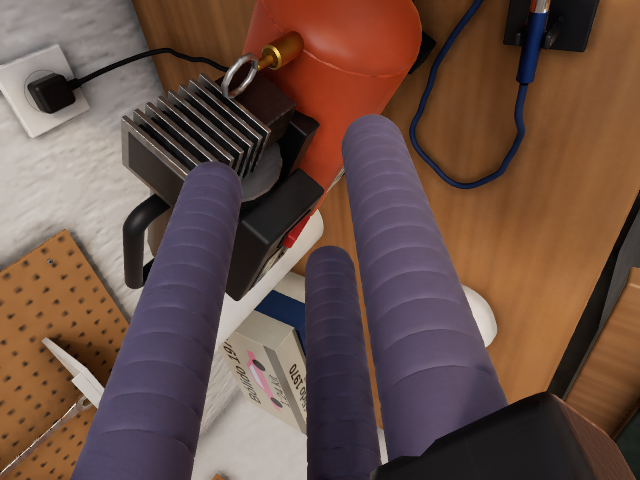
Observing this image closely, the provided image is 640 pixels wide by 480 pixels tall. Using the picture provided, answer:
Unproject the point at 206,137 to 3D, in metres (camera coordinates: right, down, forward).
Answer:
(-0.068, -0.062, 0.266)

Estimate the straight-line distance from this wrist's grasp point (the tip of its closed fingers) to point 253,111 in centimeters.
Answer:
17.6

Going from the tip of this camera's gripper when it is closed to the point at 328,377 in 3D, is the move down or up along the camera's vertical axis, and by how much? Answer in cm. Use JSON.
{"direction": "down", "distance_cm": 4.9}

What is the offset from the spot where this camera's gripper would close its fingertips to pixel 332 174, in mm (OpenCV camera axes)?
(17, -47, 284)

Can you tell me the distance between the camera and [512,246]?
1.594ft

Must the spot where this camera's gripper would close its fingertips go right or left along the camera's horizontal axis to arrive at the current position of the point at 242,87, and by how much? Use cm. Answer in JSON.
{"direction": "left", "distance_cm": 4.4}

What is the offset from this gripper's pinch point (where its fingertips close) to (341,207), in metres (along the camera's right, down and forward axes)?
(0.034, -0.029, 0.467)

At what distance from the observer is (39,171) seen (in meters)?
0.56

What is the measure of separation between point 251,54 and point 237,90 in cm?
2.7

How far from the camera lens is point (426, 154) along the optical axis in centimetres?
47.5

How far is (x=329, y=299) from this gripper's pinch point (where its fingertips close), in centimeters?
3.5

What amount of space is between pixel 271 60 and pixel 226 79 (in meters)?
0.04

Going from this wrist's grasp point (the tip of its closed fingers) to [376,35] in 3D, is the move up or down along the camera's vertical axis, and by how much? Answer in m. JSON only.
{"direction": "up", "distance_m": 0.123}

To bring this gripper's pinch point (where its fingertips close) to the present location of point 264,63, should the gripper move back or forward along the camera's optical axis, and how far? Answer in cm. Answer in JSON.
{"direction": "forward", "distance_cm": 13.7}

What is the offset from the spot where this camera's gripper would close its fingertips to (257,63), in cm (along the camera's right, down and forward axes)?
(-3.3, -9.2, 13.0)

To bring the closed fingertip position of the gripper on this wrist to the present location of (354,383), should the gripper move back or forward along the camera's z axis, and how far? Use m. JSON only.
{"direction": "back", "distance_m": 0.032}

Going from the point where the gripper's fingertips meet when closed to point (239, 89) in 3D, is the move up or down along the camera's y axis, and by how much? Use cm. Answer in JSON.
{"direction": "up", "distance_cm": 7.9}

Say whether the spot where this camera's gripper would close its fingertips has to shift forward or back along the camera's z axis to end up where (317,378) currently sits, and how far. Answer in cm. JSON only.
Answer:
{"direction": "back", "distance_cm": 2.9}

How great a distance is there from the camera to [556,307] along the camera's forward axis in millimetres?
504

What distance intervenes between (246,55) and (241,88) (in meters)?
0.03
